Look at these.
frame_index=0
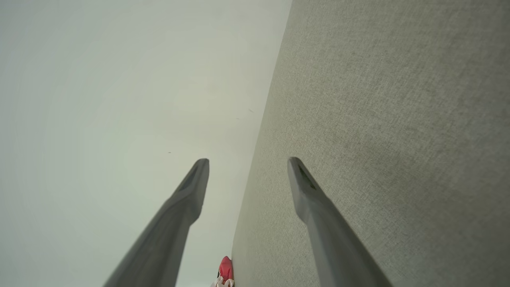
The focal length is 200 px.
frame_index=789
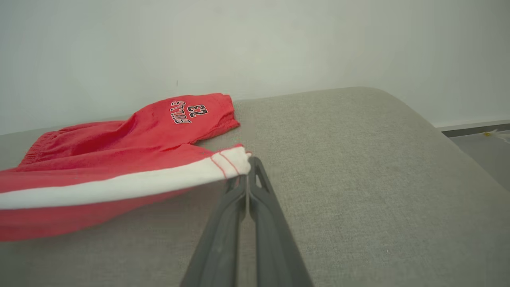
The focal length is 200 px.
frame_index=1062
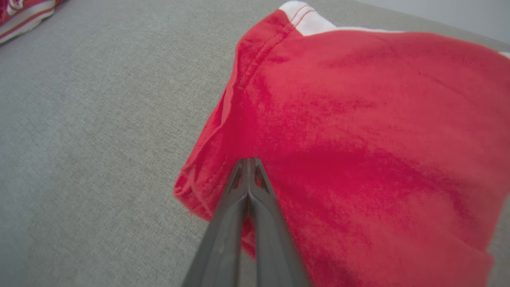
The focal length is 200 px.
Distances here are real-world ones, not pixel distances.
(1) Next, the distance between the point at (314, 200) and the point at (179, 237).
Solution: 8.7 cm
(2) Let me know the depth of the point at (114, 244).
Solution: 12.4 cm
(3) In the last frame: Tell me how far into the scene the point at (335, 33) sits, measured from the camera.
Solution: 14.6 cm
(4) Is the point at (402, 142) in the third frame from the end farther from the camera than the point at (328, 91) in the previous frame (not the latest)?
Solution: no
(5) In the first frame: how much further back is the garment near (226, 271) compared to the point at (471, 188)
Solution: 51.9 cm
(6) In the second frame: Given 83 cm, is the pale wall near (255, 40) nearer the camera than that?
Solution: yes
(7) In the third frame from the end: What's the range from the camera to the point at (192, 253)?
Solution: 98.6 cm
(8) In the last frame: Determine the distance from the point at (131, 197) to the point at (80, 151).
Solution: 6.7 cm
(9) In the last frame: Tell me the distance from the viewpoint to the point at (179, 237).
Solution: 11.9 cm
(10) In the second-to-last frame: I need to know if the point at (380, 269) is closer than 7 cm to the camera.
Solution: no
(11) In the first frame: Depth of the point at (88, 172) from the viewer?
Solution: 66.4 cm
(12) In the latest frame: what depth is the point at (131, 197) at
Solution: 13.2 cm
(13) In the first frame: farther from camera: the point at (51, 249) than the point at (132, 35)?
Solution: yes
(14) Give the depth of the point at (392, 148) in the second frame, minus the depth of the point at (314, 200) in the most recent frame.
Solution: 14.8 cm
